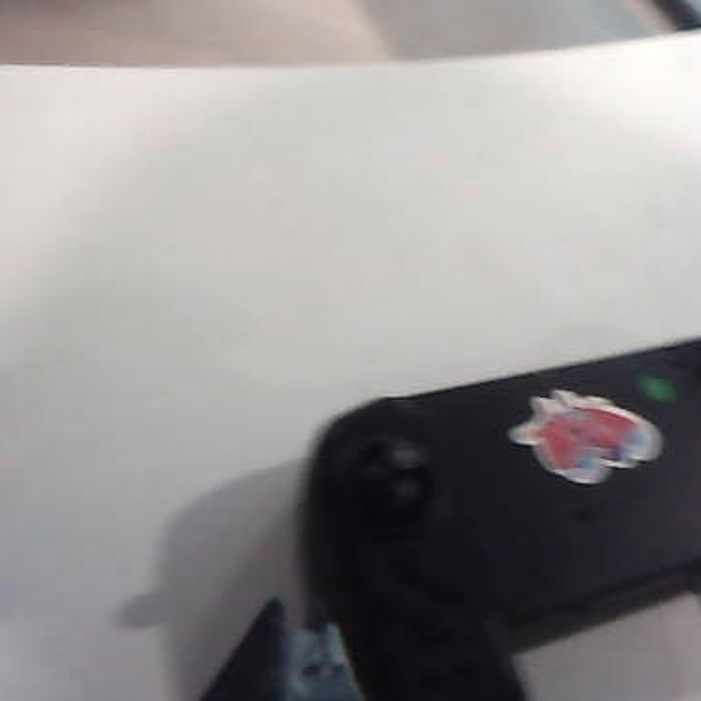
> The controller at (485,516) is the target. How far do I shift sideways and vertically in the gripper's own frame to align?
right: 0.042 m, down: 0.108 m
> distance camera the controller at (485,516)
~0.262 m
